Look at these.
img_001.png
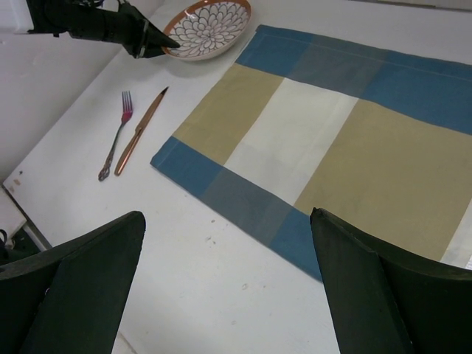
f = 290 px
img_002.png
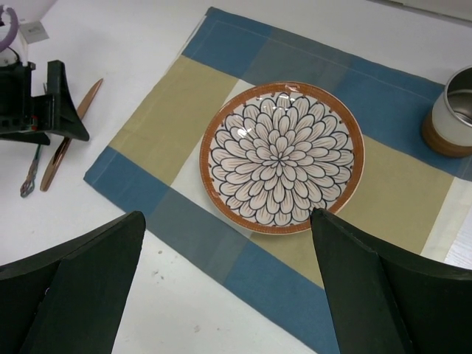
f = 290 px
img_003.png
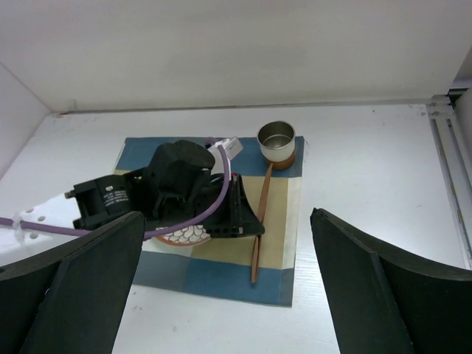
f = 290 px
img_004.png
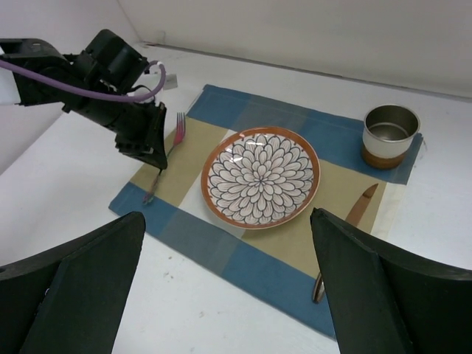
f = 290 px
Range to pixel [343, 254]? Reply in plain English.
Its depth is about 10.5cm.
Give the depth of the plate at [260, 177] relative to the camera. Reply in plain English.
52.2cm from the camera.
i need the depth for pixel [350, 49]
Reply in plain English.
Estimated at 58.2cm.
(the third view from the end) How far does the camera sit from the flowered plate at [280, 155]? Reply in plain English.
The depth is 38.9cm.
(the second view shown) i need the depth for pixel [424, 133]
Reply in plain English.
I'd estimate 35.5cm.
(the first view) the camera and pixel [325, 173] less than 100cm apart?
Yep.
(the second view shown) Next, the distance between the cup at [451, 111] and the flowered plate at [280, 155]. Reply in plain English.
I'd say 19.1cm.
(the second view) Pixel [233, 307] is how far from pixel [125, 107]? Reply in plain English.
Straight line: 35.2cm.
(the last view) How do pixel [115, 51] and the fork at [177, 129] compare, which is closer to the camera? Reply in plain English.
Pixel [115, 51] is nearer the lens.
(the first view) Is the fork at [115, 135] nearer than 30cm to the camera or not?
Nope.
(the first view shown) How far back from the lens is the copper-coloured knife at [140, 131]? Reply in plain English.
58.4cm, roughly.
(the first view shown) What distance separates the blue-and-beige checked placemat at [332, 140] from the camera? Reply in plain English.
The depth is 42.4cm.
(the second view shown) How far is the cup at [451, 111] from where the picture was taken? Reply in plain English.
Roughly 29.5cm.
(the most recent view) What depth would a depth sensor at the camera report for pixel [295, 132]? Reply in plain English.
Close to 56.7cm.
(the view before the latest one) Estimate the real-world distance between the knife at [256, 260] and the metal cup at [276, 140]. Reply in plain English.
~26.0cm
